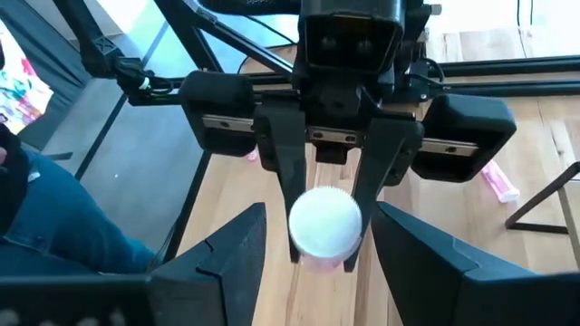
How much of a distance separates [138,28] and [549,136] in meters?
2.947

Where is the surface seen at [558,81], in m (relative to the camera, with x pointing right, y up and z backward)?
(0.448, 0.141, -0.497)

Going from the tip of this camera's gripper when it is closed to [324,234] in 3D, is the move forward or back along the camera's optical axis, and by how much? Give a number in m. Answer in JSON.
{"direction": "back", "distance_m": 0.020}

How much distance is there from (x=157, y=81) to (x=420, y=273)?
78.9 centimetres

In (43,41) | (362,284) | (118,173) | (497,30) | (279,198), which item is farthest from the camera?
(43,41)

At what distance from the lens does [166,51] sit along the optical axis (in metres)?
2.259

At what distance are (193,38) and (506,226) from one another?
586 millimetres

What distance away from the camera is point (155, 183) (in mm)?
1616

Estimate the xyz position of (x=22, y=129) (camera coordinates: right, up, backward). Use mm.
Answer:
(-1652, 208, -1750)

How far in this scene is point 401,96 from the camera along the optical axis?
0.553m

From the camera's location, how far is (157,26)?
247.2cm

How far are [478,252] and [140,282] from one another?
0.231ft

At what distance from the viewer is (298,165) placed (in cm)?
14.2

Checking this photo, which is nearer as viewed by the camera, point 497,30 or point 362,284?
point 362,284

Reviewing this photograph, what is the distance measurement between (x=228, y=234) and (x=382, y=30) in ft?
0.327

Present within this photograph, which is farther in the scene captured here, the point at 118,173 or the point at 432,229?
the point at 118,173

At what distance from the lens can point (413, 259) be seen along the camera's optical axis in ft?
0.253

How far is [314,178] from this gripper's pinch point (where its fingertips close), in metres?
0.418

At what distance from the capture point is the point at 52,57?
1.973 meters

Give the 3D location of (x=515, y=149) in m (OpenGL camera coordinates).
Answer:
(0.353, 0.022, -0.469)

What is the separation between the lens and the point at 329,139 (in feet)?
0.522

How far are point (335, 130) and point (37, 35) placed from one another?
2.566 m

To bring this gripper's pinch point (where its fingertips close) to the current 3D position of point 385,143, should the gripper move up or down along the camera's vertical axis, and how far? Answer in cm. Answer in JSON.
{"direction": "up", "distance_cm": 2.8}

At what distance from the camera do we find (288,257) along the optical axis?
1.527 feet

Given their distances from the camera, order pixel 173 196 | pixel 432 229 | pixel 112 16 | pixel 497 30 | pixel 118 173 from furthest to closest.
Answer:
pixel 112 16, pixel 118 173, pixel 173 196, pixel 497 30, pixel 432 229

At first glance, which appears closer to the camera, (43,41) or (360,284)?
(360,284)

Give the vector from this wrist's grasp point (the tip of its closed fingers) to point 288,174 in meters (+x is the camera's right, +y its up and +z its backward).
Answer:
(-0.014, 0.013, -0.033)
